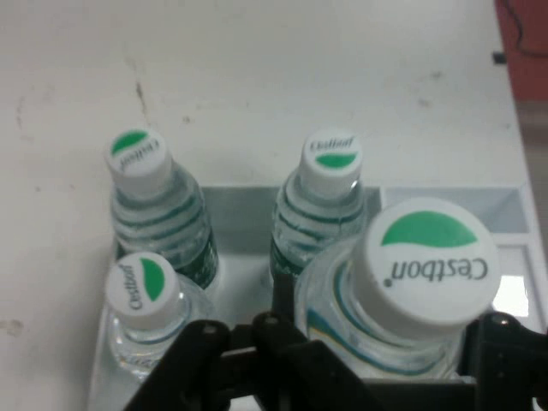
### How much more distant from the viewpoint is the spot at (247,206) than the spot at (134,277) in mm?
By about 172 mm.

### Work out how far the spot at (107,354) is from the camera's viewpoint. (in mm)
About 340 mm from the camera.

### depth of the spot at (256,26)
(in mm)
I'd say 570 mm.

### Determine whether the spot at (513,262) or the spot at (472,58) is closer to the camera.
The spot at (513,262), it seems.

